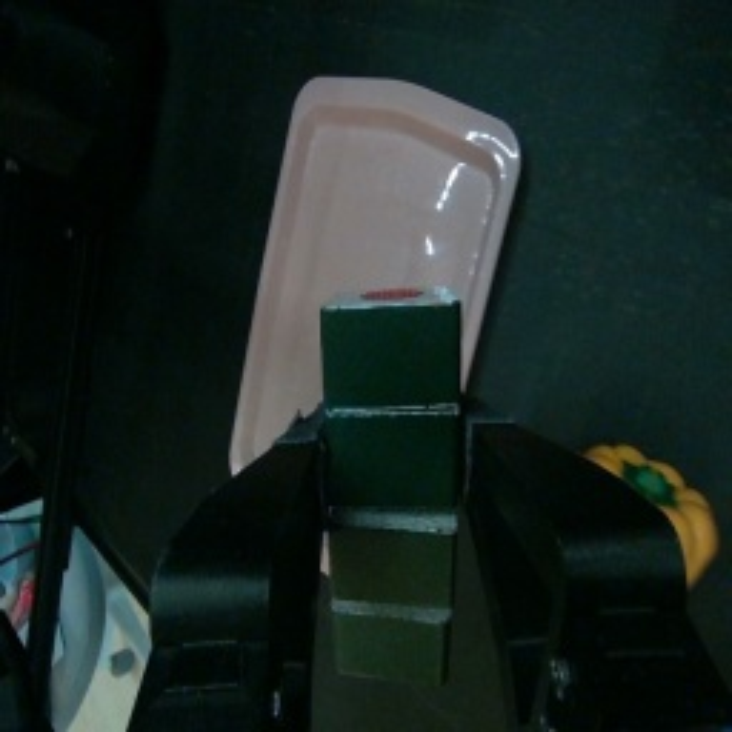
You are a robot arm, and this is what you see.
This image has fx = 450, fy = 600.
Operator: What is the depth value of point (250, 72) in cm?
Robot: The z-distance from the camera to point (250, 72) is 32.3 cm.
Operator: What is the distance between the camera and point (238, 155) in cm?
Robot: The range from the camera to point (238, 155) is 32.9 cm.
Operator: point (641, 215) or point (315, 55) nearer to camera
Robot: Of point (315, 55) and point (641, 215), the one nearer the lens is point (641, 215).
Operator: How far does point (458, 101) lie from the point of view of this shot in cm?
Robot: The picture puts point (458, 101) at a depth of 24.8 cm.
